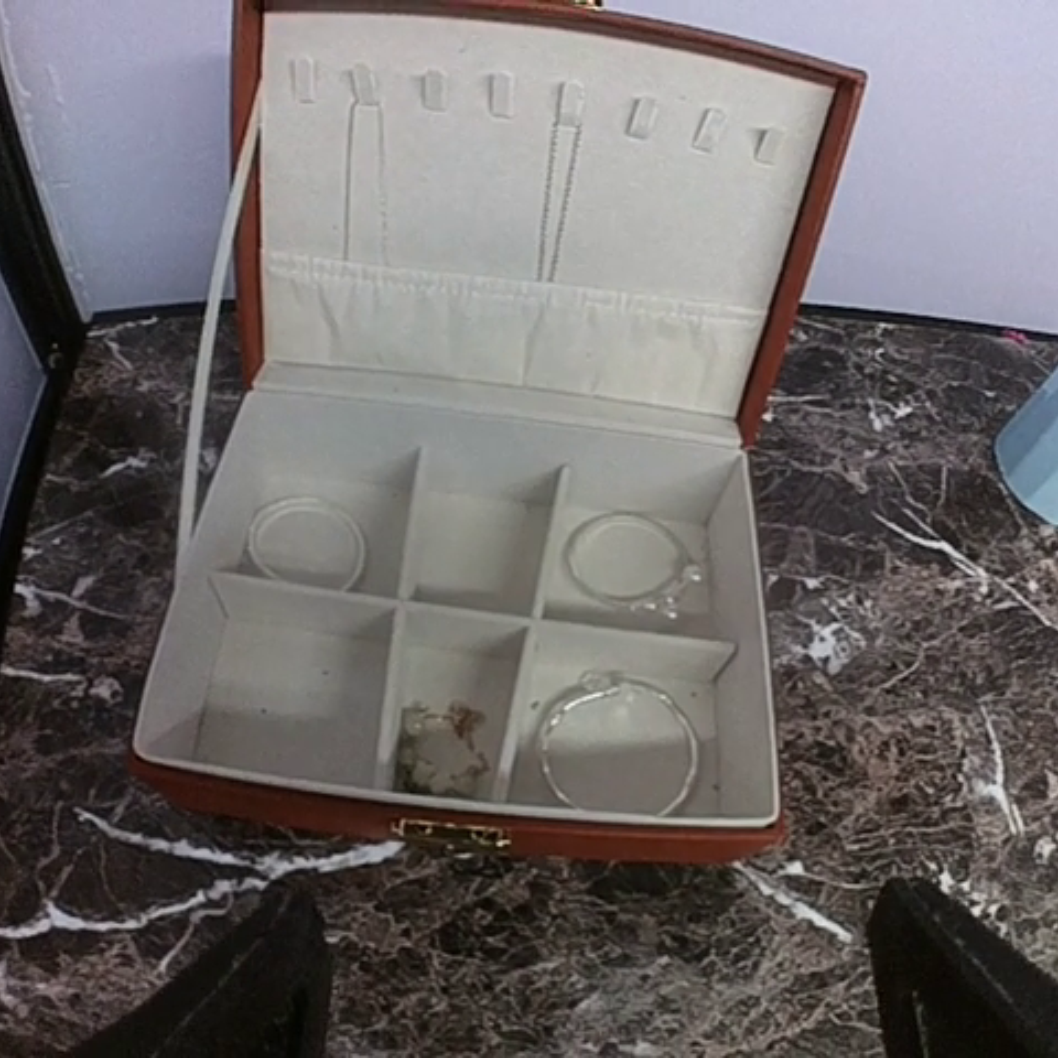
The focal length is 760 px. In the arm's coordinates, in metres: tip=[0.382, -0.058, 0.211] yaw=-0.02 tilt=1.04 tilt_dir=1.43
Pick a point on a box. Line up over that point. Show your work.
Box: at (463, 622)
Spot straight below the gripper: (495, 972)
Offset right in the picture ≈ -0.021 m
Offset up in the picture ≈ 0.132 m
Picture right, in the arm's axes = (cos(yaw), sin(yaw)) = (cos(-0.02), sin(-0.02)) = (1.000, -0.020)
Picture up, in the arm's axes = (-sin(yaw), cos(yaw)) = (0.020, 1.000)
Move = offset right × picture right + offset up × picture up = -0.021 × (1.000, -0.020) + 0.132 × (0.020, 1.000) = (-0.018, 0.132) m
New position = tip + move = (0.382, -0.058) + (-0.018, 0.132) = (0.364, 0.074) m
Length of the move = √((-0.018)² + 0.132²) = 0.133 m
Lined up before moving (within 0.02 m)? 0.133 ≥ 0.02, so no
